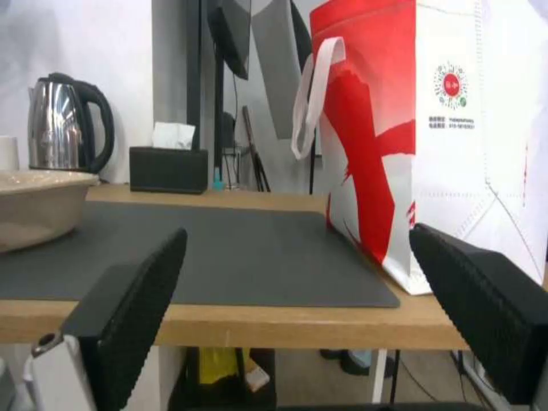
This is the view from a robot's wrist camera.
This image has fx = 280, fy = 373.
<question>Tell me whether point [258, 178] is closer to the camera than point [168, 113].</question>
<answer>No</answer>
<question>Please tell me the depth of point [467, 180] as seen from the camera. Use a full sentence.</question>
<answer>Point [467, 180] sits 32.7 cm from the camera.</answer>
<question>So how far away from us is point [151, 367] in this picture? Use a full sentence.</question>
<answer>Measured from the camera, point [151, 367] is 100.1 cm away.</answer>
<question>Quick one: point [285, 91] or point [391, 243], which is farther out from the camera? Use a full sentence.</question>
<answer>Of the two, point [391, 243] and point [285, 91], the farther is point [285, 91].</answer>
